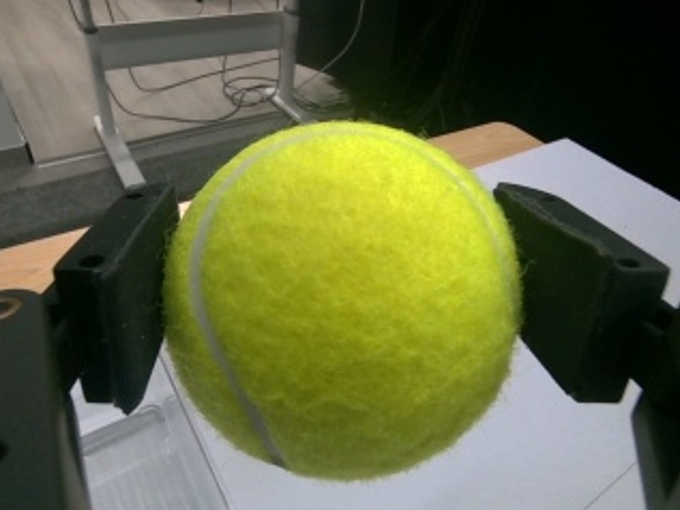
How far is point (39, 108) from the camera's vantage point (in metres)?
1.866

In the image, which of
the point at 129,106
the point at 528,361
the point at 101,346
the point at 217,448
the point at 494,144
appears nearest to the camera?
the point at 101,346

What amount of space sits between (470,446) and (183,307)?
266 millimetres

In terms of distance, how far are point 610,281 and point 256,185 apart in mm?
62

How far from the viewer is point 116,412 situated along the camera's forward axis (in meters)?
0.276

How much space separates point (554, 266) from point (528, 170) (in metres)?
0.532

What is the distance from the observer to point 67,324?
0.074m

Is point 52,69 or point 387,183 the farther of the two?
point 52,69

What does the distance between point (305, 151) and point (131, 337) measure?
1.80 inches

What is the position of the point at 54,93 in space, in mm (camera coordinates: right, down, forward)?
(-1284, -730, 1990)

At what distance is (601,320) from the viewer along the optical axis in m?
0.082

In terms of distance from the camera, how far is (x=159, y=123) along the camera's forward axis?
190.7 cm

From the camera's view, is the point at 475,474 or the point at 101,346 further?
the point at 475,474

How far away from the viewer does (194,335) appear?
3.32 inches

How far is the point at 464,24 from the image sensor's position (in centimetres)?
148.2

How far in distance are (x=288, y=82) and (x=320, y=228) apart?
212.0cm

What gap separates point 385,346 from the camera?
0.253 feet

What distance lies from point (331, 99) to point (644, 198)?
6.159 ft

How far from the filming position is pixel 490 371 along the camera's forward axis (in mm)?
87

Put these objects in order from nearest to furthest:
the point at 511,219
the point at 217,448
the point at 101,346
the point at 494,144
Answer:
1. the point at 101,346
2. the point at 511,219
3. the point at 217,448
4. the point at 494,144

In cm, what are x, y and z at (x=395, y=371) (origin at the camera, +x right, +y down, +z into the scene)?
(0.9, 1.9, 7.8)

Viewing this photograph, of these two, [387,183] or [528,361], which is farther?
[528,361]

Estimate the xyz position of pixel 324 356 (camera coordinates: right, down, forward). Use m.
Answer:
(-0.003, 0.017, 0.077)
